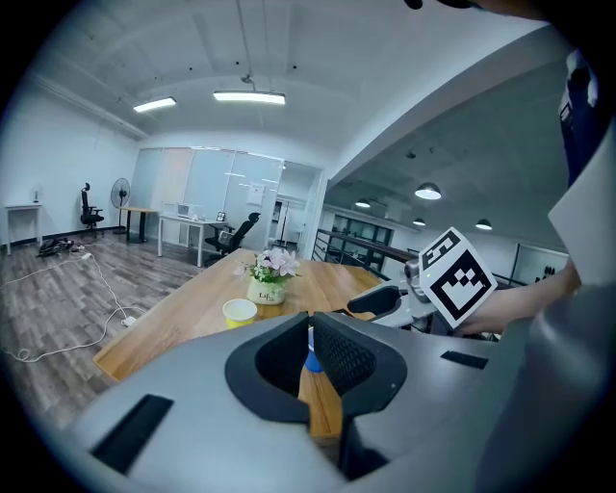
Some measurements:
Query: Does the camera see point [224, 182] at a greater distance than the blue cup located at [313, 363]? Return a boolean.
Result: true
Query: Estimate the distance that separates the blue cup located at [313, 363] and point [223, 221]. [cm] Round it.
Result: about 341 cm
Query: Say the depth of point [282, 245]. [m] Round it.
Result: about 4.53 m
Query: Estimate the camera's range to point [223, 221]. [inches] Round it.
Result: about 117 in
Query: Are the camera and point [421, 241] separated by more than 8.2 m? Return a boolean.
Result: false
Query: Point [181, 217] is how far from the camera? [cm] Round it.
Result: about 226 cm
